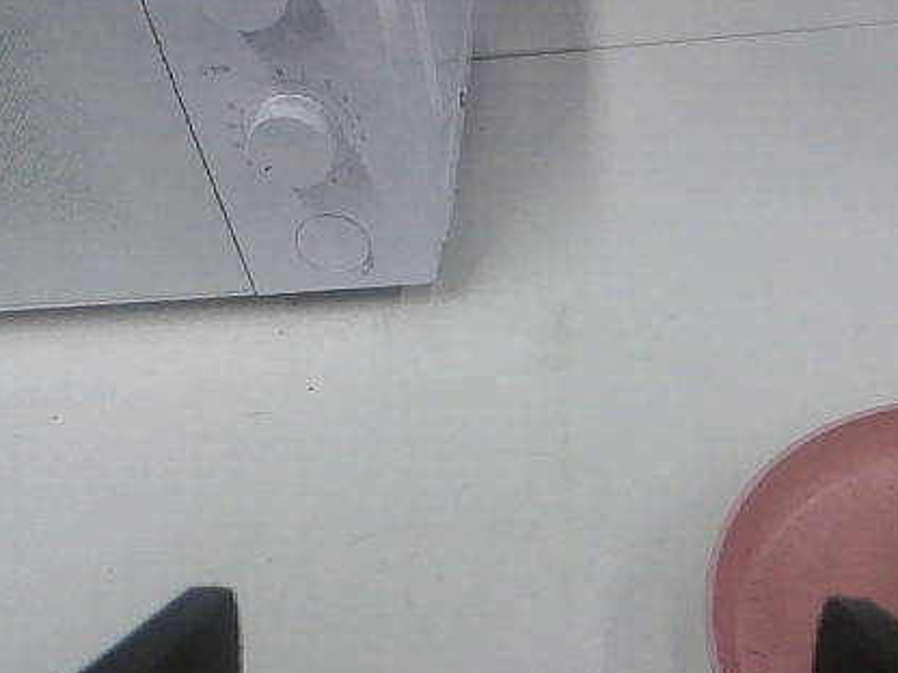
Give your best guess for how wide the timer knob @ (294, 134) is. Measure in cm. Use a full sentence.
To fit around the timer knob @ (294, 134), the fingers should spread 3.8 cm.

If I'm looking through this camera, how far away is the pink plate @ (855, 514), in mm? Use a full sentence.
The pink plate @ (855, 514) sits 417 mm from the camera.

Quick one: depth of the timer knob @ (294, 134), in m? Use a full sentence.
The timer knob @ (294, 134) appears at a camera distance of 0.446 m.

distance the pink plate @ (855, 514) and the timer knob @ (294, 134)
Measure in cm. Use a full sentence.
The distance of the pink plate @ (855, 514) from the timer knob @ (294, 134) is about 27.1 cm.

